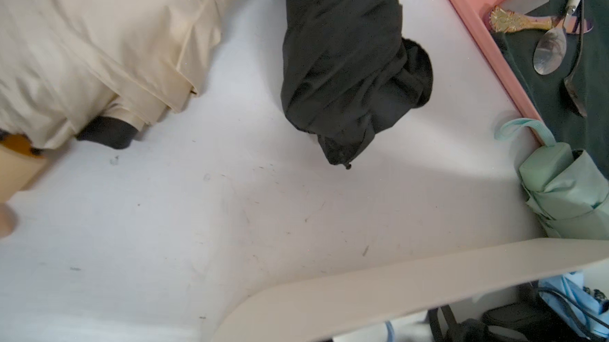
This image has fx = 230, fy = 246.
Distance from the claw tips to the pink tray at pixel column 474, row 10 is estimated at 28.6 cm.
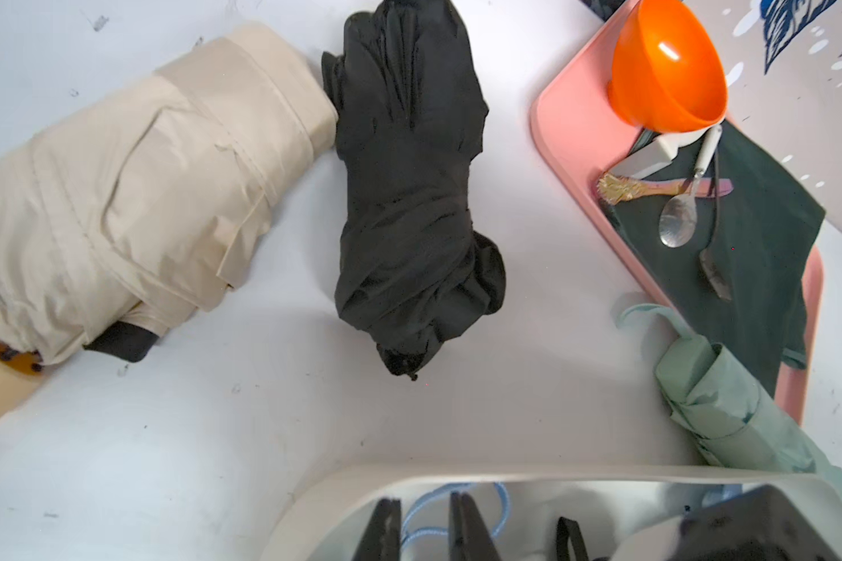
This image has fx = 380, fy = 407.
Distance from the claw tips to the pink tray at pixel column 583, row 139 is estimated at 31.5 cm.
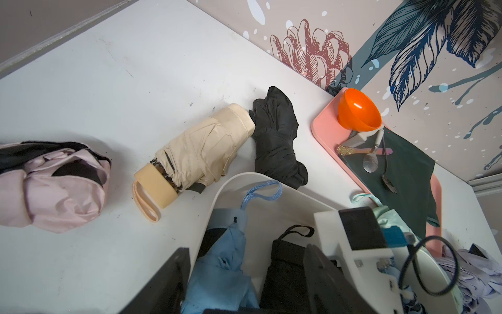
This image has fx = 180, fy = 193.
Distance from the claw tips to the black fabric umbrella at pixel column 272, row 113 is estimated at 23.7 cm.
